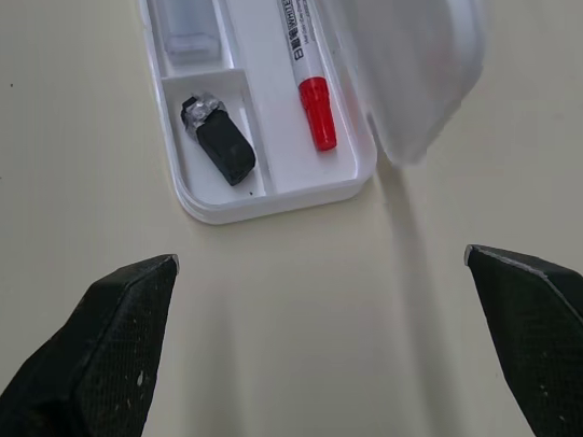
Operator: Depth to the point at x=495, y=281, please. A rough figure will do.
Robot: About 0.09 m
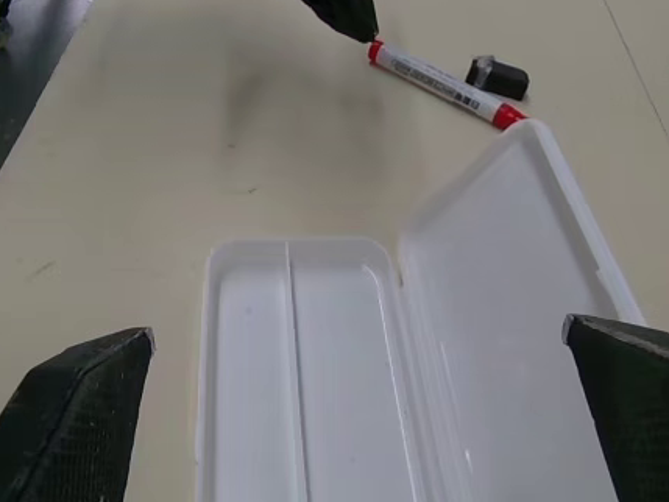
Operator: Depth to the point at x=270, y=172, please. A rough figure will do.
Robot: About 0.34 m
